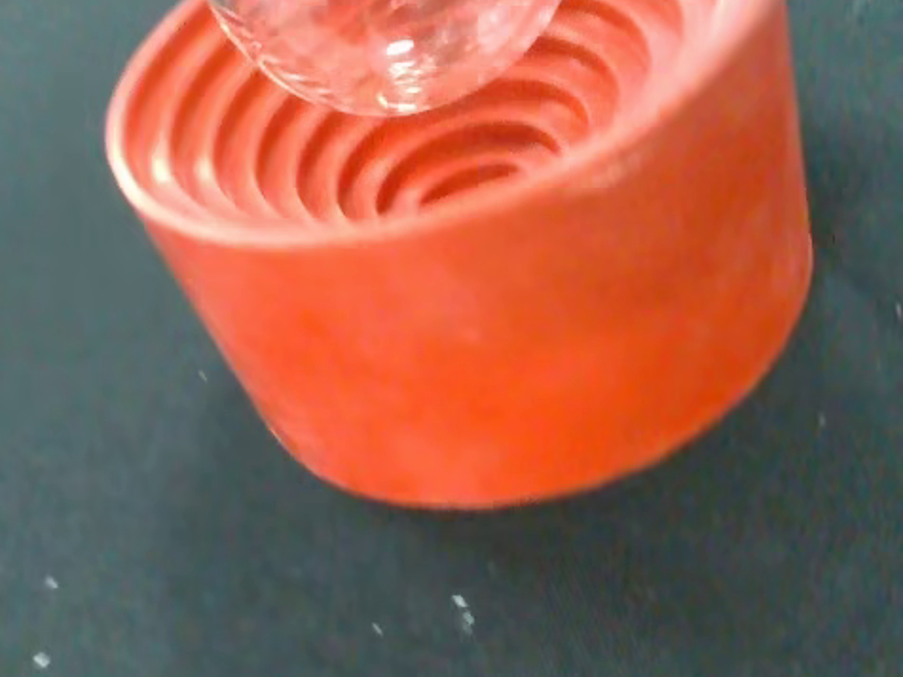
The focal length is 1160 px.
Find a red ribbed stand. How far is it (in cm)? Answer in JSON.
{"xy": [496, 298], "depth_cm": 13.5}
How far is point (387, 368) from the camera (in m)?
0.145
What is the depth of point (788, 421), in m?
0.153
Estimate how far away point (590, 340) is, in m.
0.141
